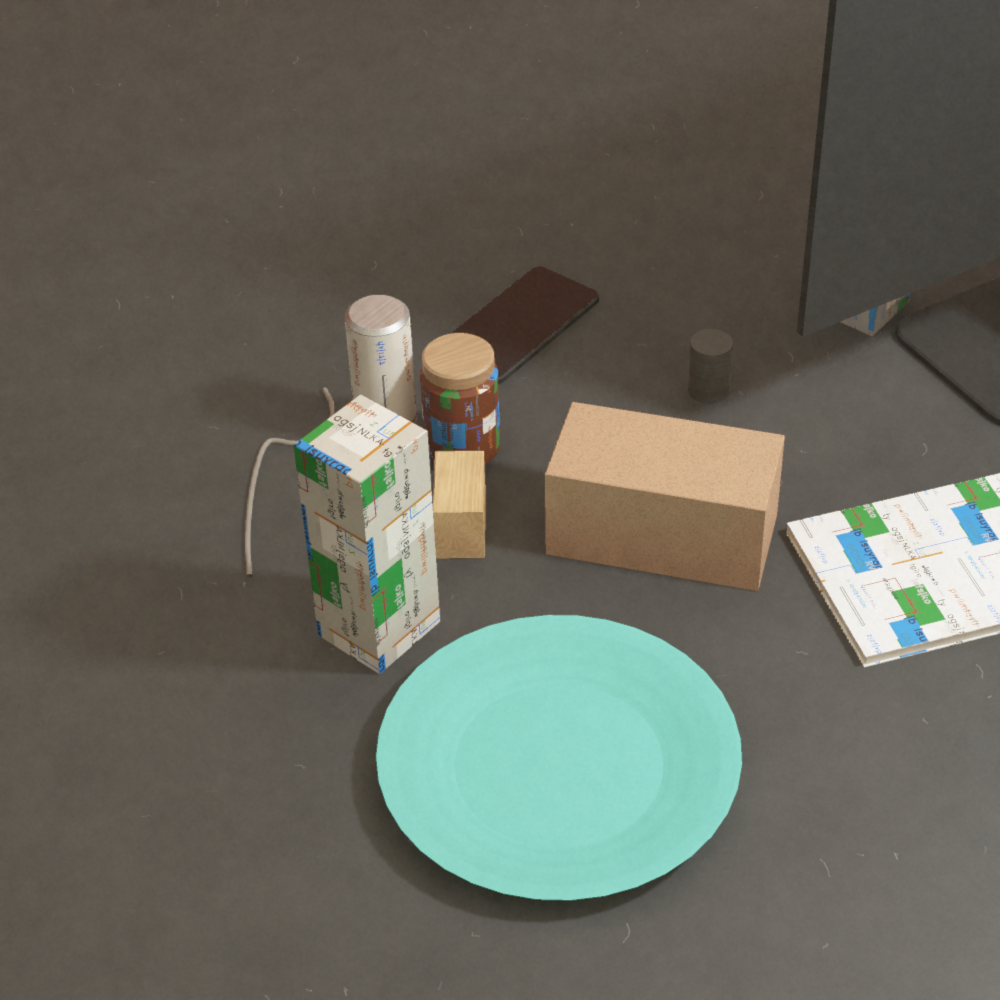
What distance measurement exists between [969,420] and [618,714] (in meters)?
0.454

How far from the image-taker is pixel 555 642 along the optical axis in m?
1.508

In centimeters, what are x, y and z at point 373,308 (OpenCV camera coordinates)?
(-10.3, -15.6, 161.9)

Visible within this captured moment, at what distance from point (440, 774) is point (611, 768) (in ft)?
0.405

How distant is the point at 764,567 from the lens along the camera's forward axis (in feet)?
5.186

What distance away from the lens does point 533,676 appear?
4.903 ft

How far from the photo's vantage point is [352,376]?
1.647 metres

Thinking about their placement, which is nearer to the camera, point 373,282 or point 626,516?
point 626,516

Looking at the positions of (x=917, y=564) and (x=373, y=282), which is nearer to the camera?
(x=917, y=564)

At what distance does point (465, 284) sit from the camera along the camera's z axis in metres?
1.860

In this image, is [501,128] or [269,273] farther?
[501,128]

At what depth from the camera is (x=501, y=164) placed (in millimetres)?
2003

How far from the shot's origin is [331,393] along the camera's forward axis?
1750mm

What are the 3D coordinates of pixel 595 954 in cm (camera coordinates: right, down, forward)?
(6.4, 30.3, 132.3)

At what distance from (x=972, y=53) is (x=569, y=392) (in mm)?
456

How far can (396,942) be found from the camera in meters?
1.333

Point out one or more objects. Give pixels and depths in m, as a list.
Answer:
- can (382, 353): 1.613 m

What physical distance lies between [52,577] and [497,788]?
1.385 ft
